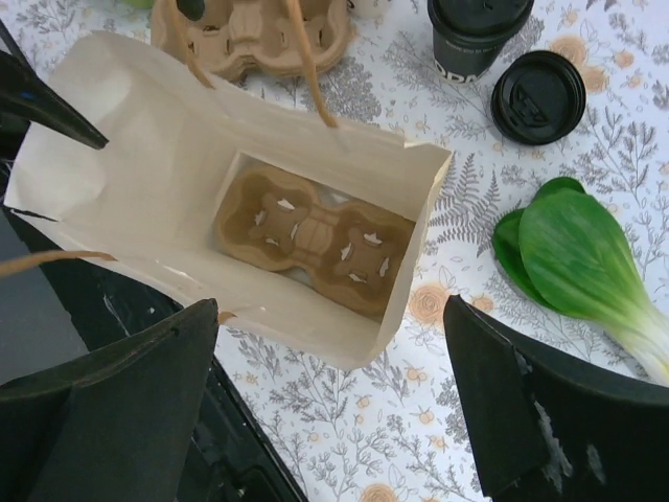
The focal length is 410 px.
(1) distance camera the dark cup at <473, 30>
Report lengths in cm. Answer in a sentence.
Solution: The dark cup at <473, 30> sits 35.0 cm from the camera.
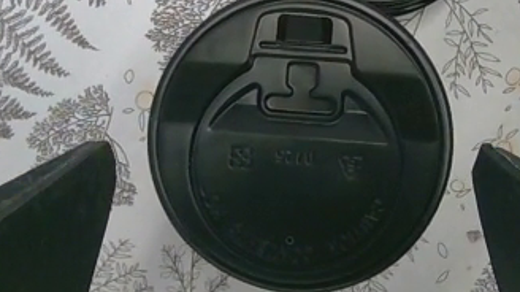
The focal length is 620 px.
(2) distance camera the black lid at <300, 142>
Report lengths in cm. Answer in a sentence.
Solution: The black lid at <300, 142> sits 17.5 cm from the camera.
